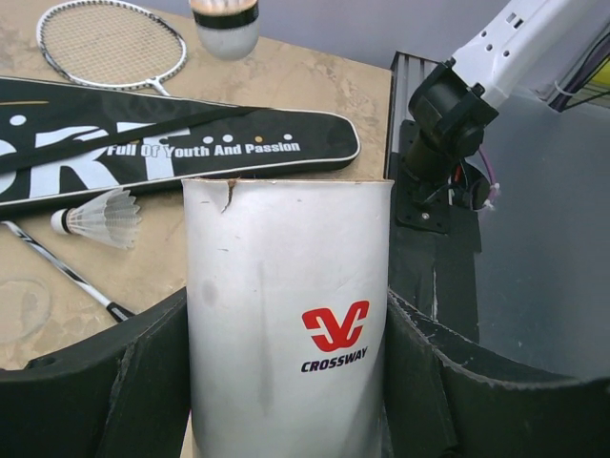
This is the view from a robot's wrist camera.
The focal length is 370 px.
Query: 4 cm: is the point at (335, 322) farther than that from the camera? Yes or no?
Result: Yes
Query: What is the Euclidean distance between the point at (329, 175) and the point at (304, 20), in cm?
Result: Straight line: 34.6 cm.
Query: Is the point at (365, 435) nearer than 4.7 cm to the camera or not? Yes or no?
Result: No
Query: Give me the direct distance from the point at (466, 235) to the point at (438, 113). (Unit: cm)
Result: About 16.1 cm, straight-line.
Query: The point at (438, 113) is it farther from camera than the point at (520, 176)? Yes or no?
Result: No
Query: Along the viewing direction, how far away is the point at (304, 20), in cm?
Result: Somewhere near 65.9 cm.
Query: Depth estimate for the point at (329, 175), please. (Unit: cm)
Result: That's 49.4 cm.
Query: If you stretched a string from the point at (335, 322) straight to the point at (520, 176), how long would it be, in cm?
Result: Around 56.1 cm.
